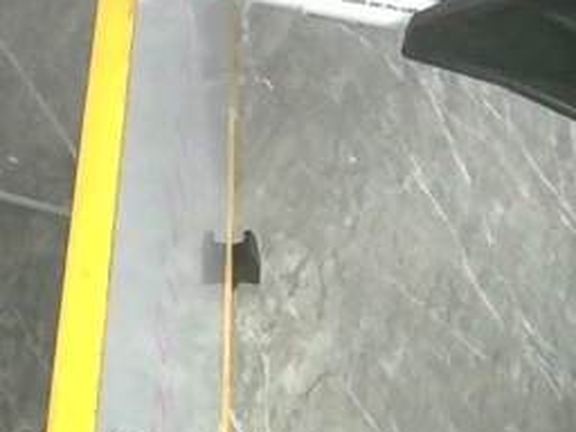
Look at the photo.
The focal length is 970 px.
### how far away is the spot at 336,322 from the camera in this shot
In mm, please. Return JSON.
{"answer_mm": 523}

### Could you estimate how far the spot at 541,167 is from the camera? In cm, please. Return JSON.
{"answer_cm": 72.1}

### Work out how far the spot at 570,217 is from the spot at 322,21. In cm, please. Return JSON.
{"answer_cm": 22.0}

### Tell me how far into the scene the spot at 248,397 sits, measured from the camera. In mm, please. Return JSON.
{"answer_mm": 461}

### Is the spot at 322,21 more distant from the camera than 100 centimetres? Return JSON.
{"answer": false}

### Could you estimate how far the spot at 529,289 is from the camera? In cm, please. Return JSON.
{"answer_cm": 64.1}

